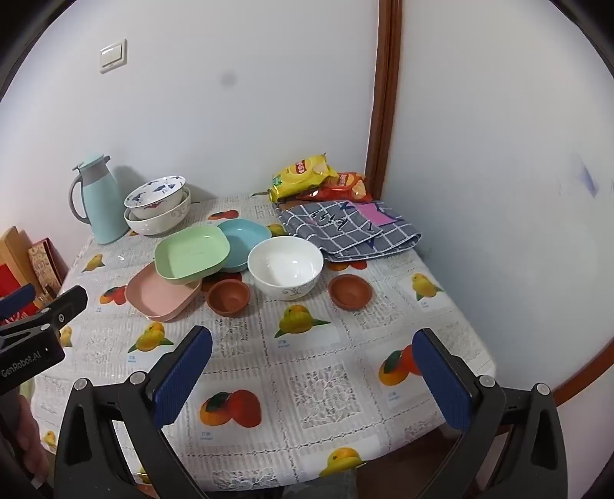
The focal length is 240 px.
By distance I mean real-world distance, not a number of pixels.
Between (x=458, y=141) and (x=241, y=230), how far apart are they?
0.54m

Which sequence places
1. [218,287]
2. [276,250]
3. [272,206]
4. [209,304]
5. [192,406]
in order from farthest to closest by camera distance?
[272,206]
[276,250]
[218,287]
[209,304]
[192,406]

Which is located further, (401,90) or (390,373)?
(401,90)

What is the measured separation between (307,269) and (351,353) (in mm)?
161

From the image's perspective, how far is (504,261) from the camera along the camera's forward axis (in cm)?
36.2

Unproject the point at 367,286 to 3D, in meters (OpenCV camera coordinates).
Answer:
(0.092, 0.042, 0.386)

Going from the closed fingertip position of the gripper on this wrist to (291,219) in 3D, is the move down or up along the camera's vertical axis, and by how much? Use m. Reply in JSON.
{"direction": "up", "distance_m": 0.126}

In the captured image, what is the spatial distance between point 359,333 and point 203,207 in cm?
54.1

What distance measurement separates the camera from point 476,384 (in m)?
0.06

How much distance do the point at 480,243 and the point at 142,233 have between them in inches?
31.22

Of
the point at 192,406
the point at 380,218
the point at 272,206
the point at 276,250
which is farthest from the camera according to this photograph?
the point at 272,206

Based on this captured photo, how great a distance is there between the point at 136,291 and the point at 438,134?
0.75 metres

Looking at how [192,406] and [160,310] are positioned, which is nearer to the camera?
[192,406]

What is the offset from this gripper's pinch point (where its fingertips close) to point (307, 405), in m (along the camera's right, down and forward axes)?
(-0.007, 0.146, 0.131)

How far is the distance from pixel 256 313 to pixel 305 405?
0.17 meters

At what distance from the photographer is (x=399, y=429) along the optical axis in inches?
9.08

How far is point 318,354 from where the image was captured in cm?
31.5

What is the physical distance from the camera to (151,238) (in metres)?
0.50

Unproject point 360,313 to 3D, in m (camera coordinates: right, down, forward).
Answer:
(0.079, 0.084, 0.371)

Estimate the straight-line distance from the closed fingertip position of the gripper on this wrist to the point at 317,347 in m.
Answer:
0.21

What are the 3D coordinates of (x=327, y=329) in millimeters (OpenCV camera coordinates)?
(23, 102, 346)

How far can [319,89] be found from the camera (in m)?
0.56

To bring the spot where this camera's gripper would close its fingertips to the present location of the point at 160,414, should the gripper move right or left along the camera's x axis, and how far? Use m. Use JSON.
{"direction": "left", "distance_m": 0.051}

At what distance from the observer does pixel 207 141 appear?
559 millimetres

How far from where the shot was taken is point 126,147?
46.4 cm

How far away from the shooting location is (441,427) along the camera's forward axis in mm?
225
